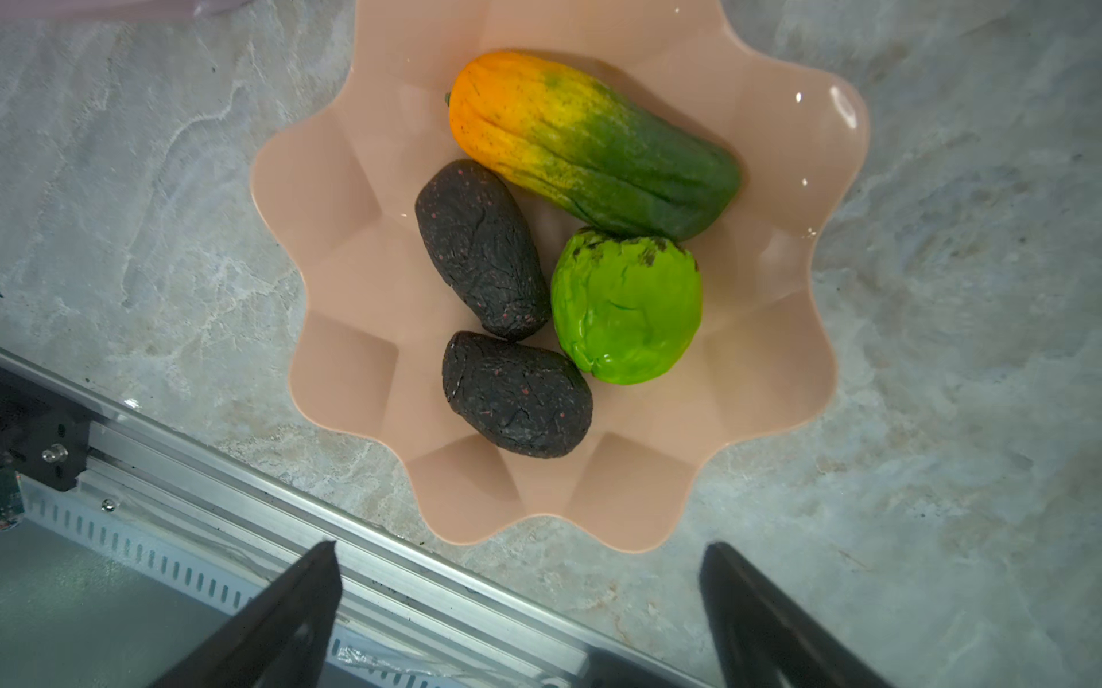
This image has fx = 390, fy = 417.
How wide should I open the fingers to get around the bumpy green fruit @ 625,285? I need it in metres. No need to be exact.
0.06 m.
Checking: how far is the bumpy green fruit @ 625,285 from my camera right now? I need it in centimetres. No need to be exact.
15 cm.
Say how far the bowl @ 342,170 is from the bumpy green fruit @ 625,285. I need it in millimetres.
141 mm.
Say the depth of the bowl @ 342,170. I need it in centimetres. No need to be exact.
18 cm.
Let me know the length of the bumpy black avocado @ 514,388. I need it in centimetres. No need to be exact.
7 cm.
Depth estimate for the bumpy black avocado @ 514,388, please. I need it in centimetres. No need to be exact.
17 cm.
